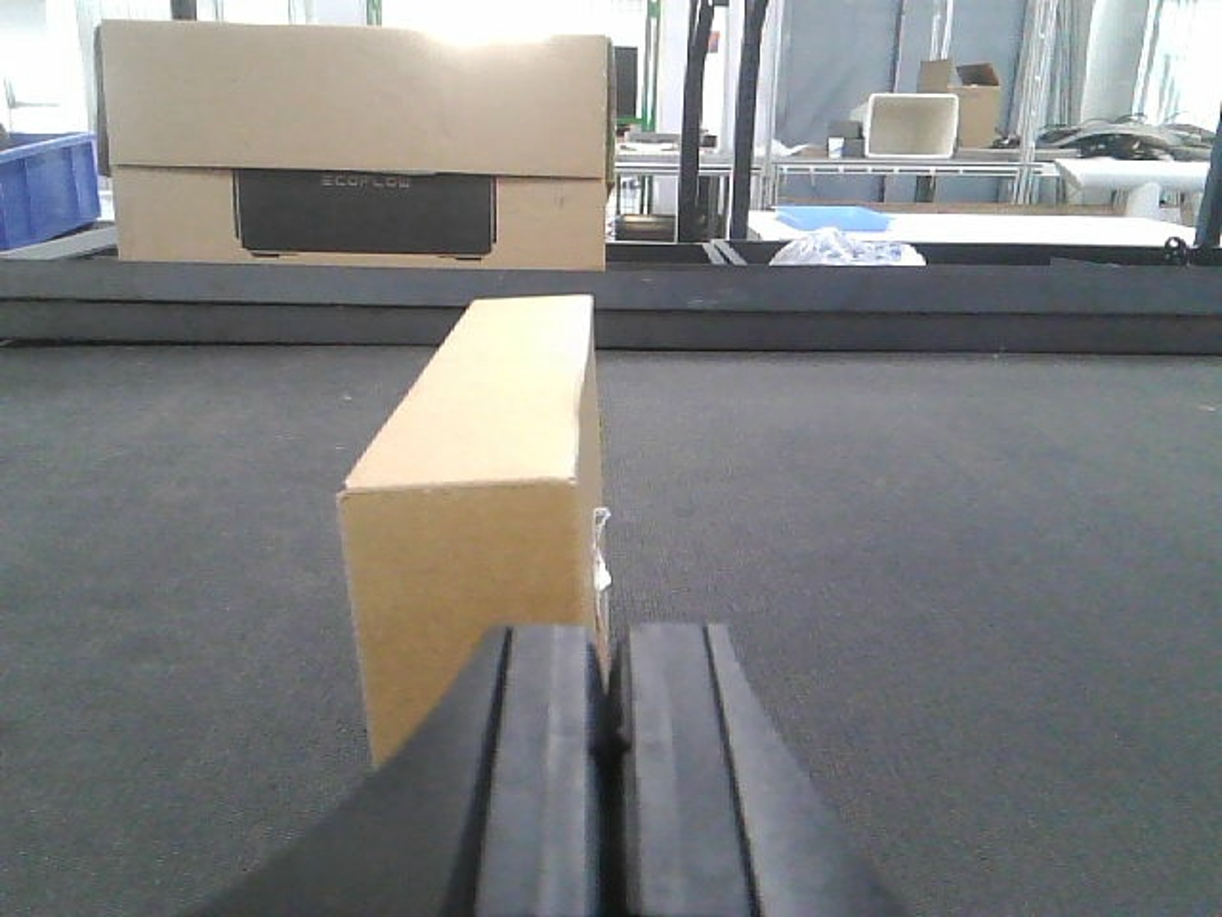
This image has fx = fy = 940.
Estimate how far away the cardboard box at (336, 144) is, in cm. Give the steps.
True size ≈ 48.2 cm
Endpoints: (110, 139), (608, 152)
Size in the image = sqrt((608 - 110)^2 + (152 - 139)^2) = 498 px
Depth = focal length * true size / size in the image = 940 * 48.2 / 498 = 91.0 cm
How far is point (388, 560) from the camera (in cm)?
22.6
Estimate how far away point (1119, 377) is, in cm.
87.8
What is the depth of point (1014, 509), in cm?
59.3
